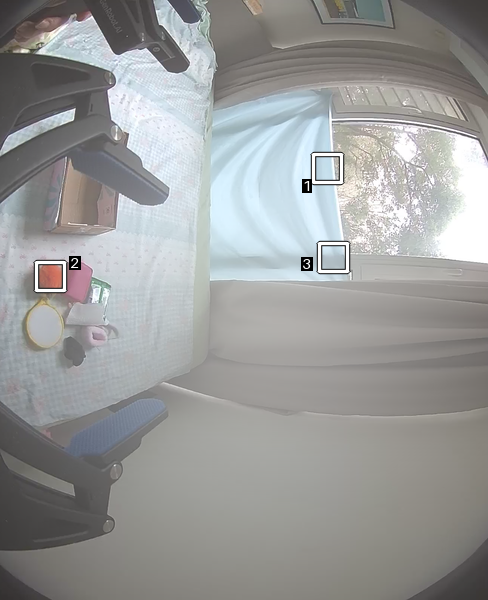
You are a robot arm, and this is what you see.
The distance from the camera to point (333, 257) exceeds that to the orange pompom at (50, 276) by 25.1 inches.
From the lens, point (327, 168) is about 39.2 inches away.
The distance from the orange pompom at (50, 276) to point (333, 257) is 44.1 inches.
